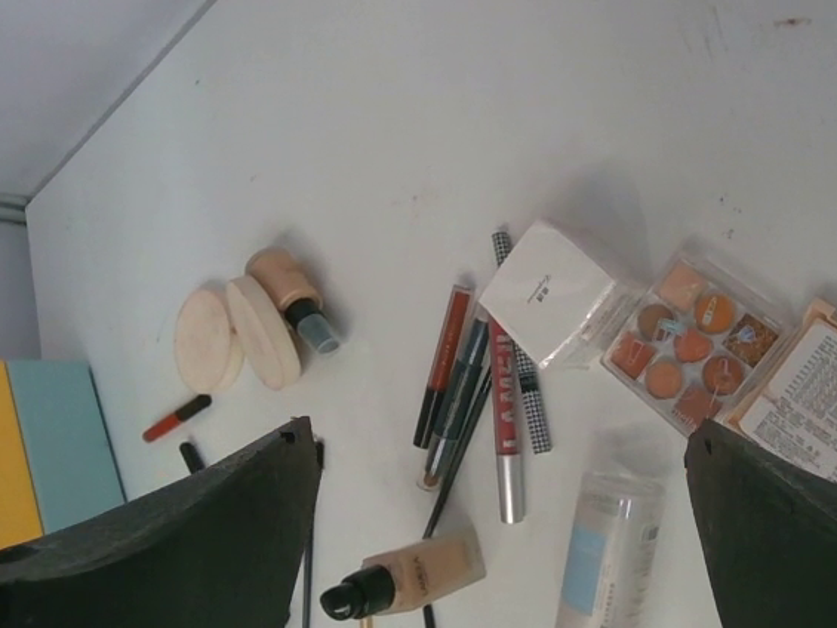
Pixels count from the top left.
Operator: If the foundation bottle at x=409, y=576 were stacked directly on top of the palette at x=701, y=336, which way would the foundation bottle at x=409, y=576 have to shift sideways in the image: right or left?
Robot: right
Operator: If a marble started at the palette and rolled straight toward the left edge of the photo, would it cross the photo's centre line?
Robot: yes
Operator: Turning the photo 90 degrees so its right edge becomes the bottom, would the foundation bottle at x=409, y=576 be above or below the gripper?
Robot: above
